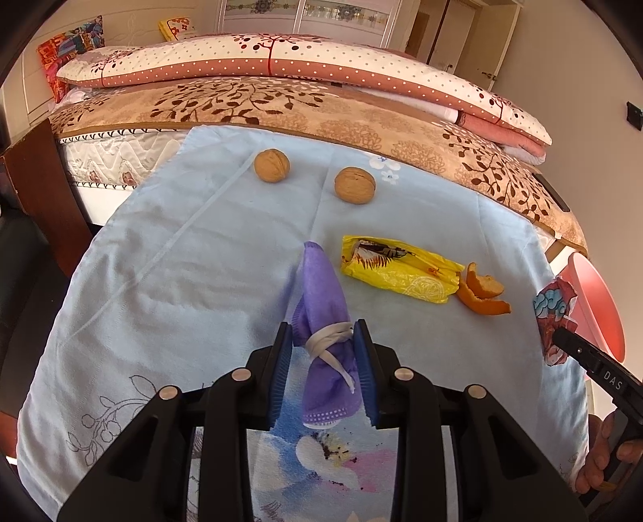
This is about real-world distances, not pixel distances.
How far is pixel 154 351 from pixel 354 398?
0.116 metres

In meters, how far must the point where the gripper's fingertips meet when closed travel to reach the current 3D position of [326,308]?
0.012

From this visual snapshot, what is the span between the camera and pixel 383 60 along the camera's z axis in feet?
1.396

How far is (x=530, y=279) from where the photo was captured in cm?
22.8

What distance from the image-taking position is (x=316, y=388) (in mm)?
110

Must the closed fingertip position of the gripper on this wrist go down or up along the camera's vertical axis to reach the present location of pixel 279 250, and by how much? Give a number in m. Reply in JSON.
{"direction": "up", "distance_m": 0.046}

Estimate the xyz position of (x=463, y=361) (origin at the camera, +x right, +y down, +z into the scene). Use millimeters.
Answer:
(105, 71, 152)

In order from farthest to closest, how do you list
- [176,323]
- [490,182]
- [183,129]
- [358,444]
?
[490,182]
[183,129]
[176,323]
[358,444]

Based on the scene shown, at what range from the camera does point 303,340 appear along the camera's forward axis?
0.128 metres

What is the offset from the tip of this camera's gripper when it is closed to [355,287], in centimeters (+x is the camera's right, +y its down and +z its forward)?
(2.4, -1.9, 4.3)

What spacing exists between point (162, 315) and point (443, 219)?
0.917 feet

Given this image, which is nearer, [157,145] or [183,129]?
[183,129]

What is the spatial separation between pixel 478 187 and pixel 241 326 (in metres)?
0.459

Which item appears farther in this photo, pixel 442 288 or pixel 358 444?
pixel 442 288

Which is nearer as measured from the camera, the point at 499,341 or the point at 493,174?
the point at 499,341

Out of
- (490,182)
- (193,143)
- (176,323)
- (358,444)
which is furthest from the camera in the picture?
(490,182)

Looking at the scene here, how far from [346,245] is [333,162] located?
13.7 cm

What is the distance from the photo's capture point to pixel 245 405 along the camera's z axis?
0.069 m

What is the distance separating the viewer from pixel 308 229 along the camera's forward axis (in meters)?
0.200

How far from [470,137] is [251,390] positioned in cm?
66.0

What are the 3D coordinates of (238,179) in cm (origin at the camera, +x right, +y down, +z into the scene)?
(-8.2, -8.4, 22.3)

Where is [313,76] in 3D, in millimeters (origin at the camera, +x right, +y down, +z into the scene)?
(-22, -455, 470)

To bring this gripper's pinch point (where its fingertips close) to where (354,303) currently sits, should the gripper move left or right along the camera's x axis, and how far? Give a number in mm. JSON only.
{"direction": "right", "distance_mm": 22}

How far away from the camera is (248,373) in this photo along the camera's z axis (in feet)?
0.261

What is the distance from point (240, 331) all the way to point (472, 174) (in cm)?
45.9

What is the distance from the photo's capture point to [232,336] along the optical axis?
134 mm

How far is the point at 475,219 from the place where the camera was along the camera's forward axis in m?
0.270
